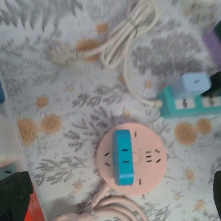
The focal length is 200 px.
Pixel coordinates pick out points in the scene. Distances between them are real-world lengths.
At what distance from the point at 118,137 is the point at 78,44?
20.0cm

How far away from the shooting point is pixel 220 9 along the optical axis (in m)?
0.43

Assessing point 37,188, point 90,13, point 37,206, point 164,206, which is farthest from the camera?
point 90,13

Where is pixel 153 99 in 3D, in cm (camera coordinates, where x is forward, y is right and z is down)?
(34.3, 7.5, -1.9)

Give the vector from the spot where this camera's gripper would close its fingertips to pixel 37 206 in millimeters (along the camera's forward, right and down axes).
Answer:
(147, -93, 81)

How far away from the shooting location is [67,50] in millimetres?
310

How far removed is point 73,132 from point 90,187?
0.08 metres

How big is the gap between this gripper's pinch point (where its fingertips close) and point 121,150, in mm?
130

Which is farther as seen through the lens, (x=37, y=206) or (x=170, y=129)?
(x=170, y=129)

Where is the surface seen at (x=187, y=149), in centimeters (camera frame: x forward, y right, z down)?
(32.7, 12.8, 6.4)

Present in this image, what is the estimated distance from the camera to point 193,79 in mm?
282

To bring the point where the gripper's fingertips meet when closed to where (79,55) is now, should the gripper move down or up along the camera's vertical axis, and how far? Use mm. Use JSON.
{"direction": "up", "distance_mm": 119}

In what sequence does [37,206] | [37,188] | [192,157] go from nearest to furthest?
1. [37,206]
2. [37,188]
3. [192,157]

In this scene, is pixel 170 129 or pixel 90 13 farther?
pixel 90 13

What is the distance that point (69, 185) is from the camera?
0.28m

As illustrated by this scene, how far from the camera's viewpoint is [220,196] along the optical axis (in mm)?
86

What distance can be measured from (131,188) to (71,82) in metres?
0.19

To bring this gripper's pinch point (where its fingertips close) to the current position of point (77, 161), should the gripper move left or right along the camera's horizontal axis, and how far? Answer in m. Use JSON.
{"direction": "left", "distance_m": 0.054}

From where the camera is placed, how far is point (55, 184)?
11.09 inches

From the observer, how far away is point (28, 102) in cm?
30.7

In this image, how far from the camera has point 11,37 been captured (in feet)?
1.09

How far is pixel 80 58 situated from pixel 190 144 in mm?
229

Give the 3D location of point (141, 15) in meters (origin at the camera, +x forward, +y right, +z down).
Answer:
(0.342, 0.055, -0.165)

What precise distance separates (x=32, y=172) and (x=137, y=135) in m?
0.16

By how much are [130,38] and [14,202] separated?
30.5 centimetres

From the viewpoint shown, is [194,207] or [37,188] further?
[194,207]

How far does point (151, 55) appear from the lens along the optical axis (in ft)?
1.21
